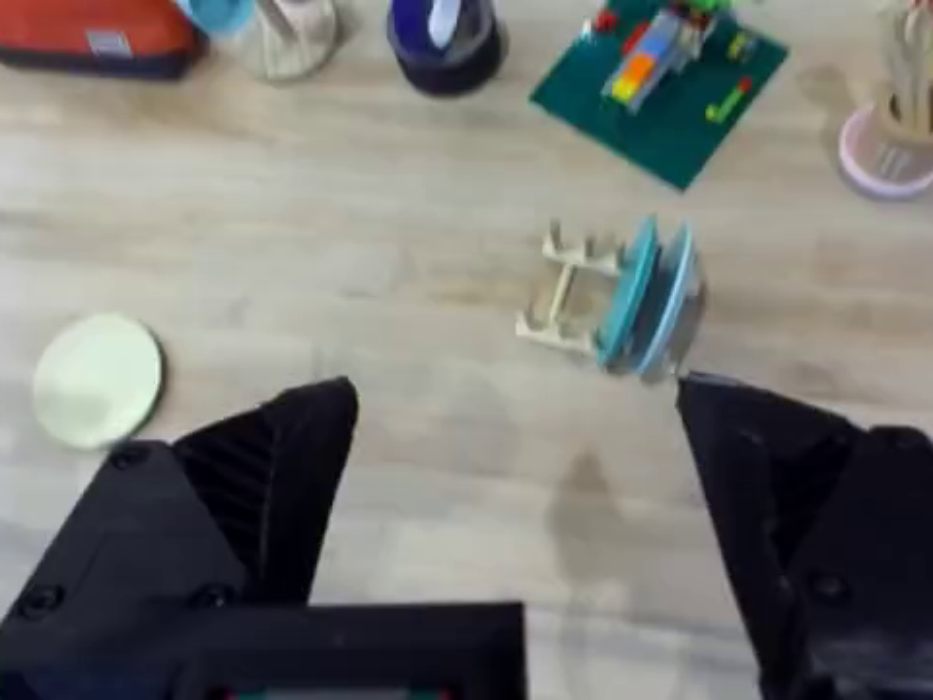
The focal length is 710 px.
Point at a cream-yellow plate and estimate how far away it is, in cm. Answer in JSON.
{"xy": [100, 368], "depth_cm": 60.8}
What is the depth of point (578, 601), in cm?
51.7
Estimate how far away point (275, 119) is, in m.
0.652
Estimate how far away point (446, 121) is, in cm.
62.9
